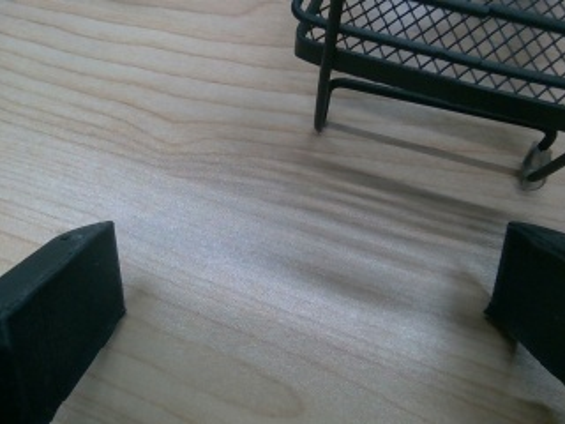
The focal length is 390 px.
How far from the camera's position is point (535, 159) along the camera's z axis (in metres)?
0.11

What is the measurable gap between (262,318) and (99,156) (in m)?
0.07

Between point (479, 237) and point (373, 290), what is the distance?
0.111 ft

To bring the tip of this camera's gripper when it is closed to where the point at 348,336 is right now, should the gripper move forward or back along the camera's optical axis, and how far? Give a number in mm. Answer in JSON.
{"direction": "back", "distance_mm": 19}

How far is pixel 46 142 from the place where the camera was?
11.8 cm

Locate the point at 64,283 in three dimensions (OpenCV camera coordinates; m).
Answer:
(-0.036, 0.012, 0.063)

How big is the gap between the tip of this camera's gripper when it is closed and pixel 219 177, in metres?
0.03

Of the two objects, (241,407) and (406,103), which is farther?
(406,103)

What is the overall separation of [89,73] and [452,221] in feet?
0.42

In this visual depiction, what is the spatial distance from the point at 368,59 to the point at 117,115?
81 millimetres

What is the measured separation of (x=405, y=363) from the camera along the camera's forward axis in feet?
0.30

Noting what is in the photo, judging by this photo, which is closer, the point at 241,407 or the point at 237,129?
the point at 241,407

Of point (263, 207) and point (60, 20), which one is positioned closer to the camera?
point (263, 207)

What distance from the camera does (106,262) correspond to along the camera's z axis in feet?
0.25

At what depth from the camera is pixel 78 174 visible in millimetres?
113

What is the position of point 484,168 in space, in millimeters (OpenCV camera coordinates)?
(61, -13, 116)

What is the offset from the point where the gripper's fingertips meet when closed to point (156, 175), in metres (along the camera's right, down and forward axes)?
(-0.044, -0.017, 0.000)

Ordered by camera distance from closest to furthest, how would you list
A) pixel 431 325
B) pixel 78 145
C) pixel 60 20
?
pixel 431 325 < pixel 78 145 < pixel 60 20

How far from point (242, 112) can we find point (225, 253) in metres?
0.05

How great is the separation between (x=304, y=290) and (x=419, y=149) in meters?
0.06

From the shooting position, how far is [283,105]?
12.6 cm

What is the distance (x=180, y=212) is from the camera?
10.8cm

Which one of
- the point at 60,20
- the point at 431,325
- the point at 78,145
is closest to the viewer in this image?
the point at 431,325

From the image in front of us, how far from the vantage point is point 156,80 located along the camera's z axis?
0.426 feet

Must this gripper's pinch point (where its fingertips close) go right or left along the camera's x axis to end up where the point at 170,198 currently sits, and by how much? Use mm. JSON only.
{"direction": "left", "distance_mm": 38}

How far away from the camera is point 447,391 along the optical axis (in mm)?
88

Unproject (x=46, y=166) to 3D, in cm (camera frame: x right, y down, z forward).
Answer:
(-7.1, -1.4, 11.4)
